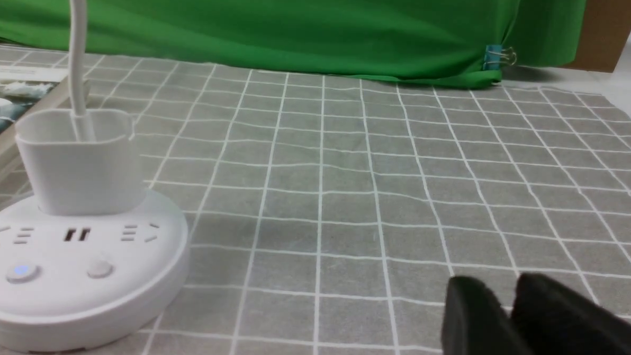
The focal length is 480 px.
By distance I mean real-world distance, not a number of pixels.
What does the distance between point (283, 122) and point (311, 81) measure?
0.391 ft

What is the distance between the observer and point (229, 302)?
0.988 ft

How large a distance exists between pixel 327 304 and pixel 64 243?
168mm

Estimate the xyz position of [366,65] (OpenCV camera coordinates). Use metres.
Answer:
(0.066, -0.147, 0.633)

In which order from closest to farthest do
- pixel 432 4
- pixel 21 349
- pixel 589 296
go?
pixel 21 349 → pixel 589 296 → pixel 432 4

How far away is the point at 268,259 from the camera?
33.6cm

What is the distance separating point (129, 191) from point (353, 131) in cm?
25.4

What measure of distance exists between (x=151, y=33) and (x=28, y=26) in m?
0.165

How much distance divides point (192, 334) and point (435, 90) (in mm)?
453

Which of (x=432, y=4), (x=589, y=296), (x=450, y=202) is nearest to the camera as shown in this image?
(x=589, y=296)

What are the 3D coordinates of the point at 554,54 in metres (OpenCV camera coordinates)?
(0.327, -0.168, 0.662)

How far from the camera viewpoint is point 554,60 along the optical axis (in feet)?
2.188

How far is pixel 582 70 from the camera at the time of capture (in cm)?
73.1

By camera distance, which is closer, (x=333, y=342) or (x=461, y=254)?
(x=333, y=342)

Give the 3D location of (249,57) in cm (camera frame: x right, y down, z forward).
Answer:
(-8.6, -15.6, 62.4)

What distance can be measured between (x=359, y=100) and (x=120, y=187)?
326mm

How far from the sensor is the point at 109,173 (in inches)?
12.21

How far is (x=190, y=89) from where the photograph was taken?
55.1cm

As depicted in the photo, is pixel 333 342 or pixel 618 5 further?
pixel 618 5

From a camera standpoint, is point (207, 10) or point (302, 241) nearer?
point (302, 241)

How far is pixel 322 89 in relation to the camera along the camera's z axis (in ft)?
1.925

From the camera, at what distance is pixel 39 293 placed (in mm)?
264

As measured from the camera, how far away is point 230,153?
446mm
